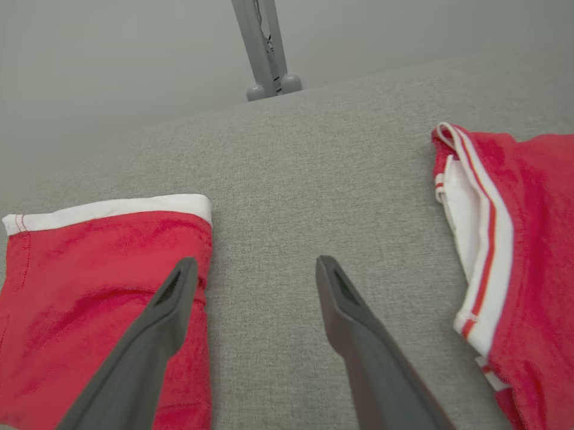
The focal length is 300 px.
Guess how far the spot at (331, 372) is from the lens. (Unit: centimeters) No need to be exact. 16 centimeters.
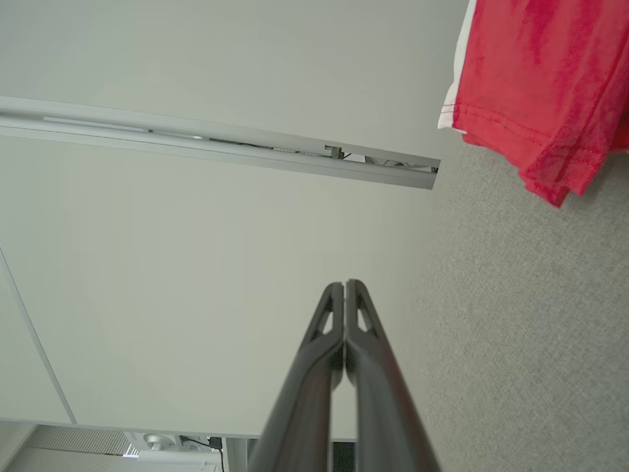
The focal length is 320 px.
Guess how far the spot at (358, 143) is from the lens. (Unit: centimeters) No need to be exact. 62 centimeters.
